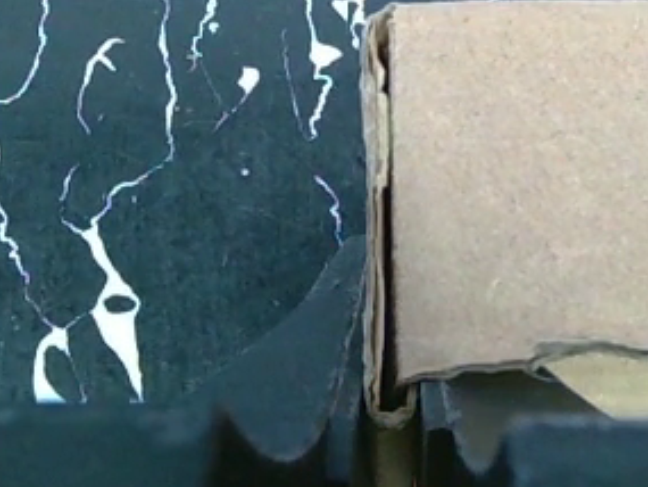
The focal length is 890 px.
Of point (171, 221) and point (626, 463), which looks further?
point (171, 221)

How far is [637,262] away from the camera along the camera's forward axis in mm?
91

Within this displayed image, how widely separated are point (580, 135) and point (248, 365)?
0.145ft

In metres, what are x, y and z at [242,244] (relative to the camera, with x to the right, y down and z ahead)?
(-0.020, 0.000, 0.220)

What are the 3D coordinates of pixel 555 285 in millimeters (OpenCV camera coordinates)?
(24, 4, 91)

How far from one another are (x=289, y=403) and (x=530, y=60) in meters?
0.049

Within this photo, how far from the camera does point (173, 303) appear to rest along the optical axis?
0.709 ft

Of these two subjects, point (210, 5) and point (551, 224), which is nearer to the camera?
point (551, 224)

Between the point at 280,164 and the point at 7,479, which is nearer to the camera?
the point at 7,479

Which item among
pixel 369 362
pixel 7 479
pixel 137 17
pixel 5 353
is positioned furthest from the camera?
pixel 137 17

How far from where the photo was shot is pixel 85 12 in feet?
0.780

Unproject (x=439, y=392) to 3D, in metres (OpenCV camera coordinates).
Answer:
(0.012, 0.014, 0.089)

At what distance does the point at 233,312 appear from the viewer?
216mm

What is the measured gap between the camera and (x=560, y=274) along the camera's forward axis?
0.300ft

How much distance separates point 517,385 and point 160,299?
0.141 m

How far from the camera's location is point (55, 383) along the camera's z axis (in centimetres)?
21.1

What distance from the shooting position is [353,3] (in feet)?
0.786

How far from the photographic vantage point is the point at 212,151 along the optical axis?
0.227 meters

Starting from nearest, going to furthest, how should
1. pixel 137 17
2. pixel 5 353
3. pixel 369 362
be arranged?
pixel 369 362 < pixel 5 353 < pixel 137 17

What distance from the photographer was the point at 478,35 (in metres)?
0.105

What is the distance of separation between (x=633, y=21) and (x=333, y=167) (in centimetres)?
12.8

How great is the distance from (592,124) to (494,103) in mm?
11

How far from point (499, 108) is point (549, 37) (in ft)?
0.040
